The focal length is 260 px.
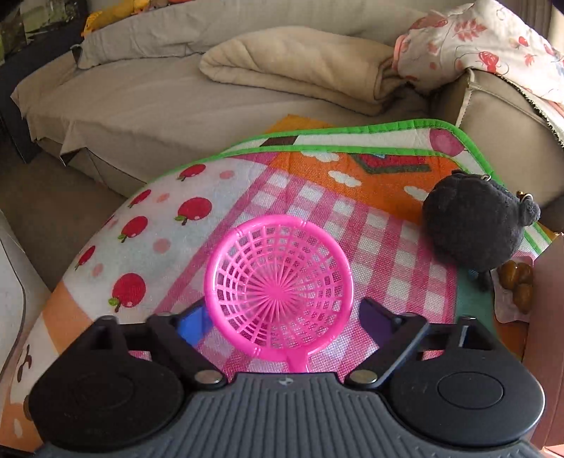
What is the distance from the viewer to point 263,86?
522mm

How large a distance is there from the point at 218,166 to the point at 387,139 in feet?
0.639

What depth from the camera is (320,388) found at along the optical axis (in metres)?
0.052

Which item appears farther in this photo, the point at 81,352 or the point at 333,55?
the point at 333,55

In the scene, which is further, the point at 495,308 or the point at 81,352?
the point at 495,308

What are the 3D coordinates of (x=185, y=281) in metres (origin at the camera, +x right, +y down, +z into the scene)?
(-0.068, 0.030, 0.169)

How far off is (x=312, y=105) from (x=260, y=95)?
0.395 feet

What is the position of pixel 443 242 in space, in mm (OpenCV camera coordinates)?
(120, 3, 175)

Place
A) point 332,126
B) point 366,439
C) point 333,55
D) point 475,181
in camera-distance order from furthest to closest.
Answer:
1. point 333,55
2. point 332,126
3. point 475,181
4. point 366,439

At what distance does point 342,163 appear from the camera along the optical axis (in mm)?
254

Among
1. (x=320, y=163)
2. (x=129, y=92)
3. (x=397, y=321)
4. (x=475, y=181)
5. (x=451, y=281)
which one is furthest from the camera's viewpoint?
(x=129, y=92)

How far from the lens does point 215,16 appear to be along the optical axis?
760 mm

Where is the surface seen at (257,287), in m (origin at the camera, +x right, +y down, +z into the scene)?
(-0.013, 0.023, 0.121)

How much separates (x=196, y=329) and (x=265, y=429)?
2.98 inches

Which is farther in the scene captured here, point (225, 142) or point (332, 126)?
point (225, 142)

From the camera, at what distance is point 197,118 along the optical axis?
474 millimetres

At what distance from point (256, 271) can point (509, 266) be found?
0.713 ft

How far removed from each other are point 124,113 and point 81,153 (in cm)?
47.0

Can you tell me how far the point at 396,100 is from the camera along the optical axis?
545 mm

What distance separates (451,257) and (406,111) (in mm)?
470

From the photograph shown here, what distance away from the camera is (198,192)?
0.223m

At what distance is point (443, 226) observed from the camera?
171mm

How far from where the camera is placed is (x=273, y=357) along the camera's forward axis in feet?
0.347
